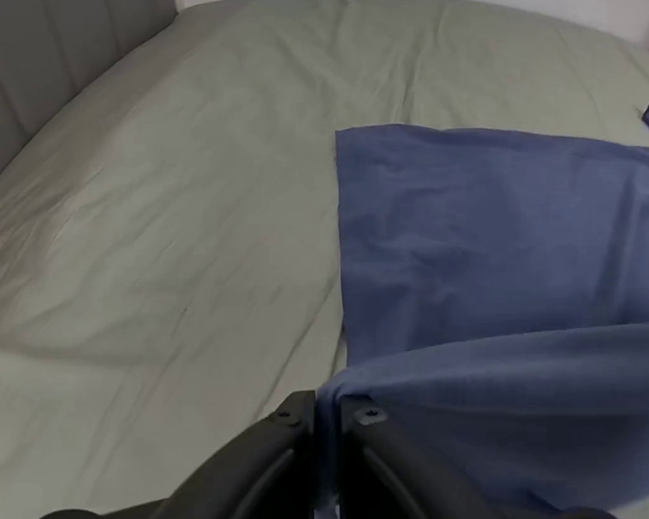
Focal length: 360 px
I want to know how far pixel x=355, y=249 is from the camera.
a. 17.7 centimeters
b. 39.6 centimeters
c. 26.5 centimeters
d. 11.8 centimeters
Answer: c. 26.5 centimeters
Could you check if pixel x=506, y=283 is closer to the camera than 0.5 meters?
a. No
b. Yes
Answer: b. Yes
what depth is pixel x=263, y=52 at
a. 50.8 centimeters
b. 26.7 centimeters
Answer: a. 50.8 centimeters
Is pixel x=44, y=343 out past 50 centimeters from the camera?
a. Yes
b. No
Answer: b. No
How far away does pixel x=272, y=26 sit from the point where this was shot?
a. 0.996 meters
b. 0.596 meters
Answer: b. 0.596 meters
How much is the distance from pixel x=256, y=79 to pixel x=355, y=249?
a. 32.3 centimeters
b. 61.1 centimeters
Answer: a. 32.3 centimeters
